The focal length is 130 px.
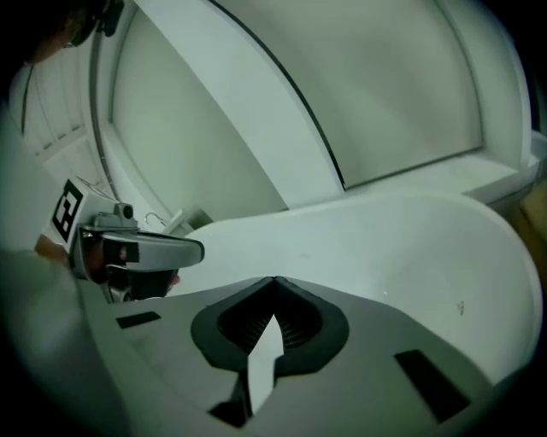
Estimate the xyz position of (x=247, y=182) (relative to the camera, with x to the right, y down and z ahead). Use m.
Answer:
(-0.151, -0.194, 0.696)

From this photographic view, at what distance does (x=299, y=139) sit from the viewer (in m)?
0.339

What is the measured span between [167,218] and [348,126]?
77.69 inches

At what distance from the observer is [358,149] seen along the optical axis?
0.429 m

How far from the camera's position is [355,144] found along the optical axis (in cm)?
42.1

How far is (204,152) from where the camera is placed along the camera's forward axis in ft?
2.175

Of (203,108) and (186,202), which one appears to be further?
(186,202)

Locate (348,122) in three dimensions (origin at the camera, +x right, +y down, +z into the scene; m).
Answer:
(0.277, -0.356, 0.382)

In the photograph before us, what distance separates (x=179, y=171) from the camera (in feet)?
2.794

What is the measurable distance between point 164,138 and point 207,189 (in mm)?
527

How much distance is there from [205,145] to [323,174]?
66.2cm

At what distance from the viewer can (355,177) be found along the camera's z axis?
499 mm

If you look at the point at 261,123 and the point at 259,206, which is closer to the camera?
the point at 261,123

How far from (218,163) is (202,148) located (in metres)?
0.141

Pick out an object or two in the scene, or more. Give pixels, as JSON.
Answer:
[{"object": "tub wall", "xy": [385, 248]}]

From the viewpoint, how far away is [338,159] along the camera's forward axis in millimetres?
484

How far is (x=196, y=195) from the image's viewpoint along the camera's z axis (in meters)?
0.948

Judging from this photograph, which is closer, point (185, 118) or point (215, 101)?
point (215, 101)
